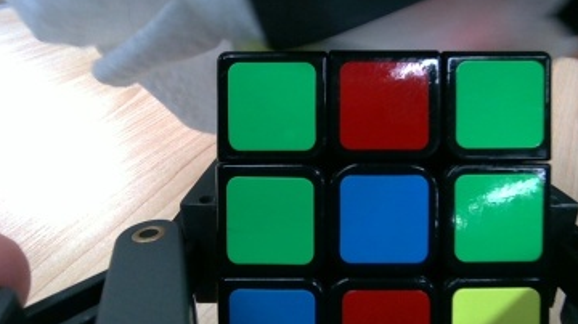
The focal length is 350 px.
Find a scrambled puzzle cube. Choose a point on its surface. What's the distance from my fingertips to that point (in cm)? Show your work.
Where the fingertips would meet: pixel (355, 181), depth ≈ 11.2 cm
Scrambled puzzle cube: pixel (384, 145), depth ≈ 6.8 cm
Forward = object depth − fingertip depth = 6.8 − 11.2 = -4.4 cm
Right of the fingertips ≈ 0.1 cm
Down from the fingertips ≈ -1.0 cm
Straight-line distance = √(forward² + right² + down²) = √((-4.4)² + 0.1² + (-1.0)²) = 4.5 cm
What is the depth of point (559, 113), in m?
0.276
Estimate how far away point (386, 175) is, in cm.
6.7
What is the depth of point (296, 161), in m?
0.068
